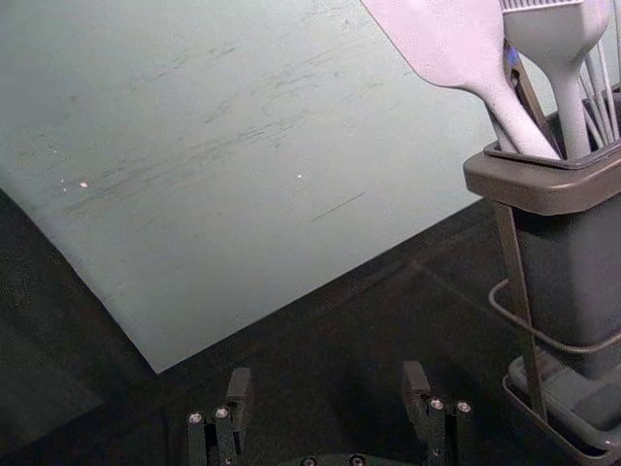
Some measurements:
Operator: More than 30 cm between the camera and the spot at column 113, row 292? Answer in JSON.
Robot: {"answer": true}
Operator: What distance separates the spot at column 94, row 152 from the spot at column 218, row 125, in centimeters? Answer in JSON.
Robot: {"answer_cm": 19.2}
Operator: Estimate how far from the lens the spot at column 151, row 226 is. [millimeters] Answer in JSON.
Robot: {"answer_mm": 638}
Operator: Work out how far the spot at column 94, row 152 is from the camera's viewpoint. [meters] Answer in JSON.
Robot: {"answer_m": 0.578}
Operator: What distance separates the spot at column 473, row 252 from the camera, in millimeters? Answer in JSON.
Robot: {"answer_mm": 402}
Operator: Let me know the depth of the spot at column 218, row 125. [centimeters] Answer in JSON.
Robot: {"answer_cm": 62.5}
